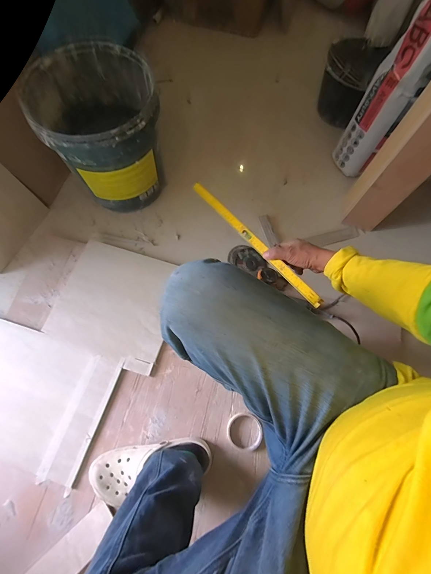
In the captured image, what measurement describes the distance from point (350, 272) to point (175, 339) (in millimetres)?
337

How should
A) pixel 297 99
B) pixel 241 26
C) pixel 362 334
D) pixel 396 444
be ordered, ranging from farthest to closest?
1. pixel 241 26
2. pixel 297 99
3. pixel 362 334
4. pixel 396 444

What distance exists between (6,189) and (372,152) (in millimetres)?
1094

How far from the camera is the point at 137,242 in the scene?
86.0 centimetres

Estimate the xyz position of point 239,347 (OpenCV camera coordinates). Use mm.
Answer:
(27, 67, 302)

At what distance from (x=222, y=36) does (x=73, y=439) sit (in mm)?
1606

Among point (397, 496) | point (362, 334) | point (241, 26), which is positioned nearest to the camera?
point (397, 496)

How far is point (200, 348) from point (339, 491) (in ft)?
0.624

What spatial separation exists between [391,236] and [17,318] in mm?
1166

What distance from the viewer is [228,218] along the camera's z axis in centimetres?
66.4

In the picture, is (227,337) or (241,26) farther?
(241,26)

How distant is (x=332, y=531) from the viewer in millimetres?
242

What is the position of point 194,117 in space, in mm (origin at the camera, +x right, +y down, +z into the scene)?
(-89, -706, 1133)

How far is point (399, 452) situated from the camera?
233mm

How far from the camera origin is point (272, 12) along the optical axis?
117.0 centimetres

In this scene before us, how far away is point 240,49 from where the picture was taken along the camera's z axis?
1.222 meters

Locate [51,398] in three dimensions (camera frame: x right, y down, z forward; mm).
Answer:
(-413, 280, 684)

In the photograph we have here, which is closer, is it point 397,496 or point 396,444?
point 397,496

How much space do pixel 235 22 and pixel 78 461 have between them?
1723 mm

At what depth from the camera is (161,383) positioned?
717 millimetres

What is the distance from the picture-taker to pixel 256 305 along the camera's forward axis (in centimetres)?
31.1

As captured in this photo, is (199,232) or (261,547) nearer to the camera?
(261,547)

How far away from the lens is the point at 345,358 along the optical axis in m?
0.339
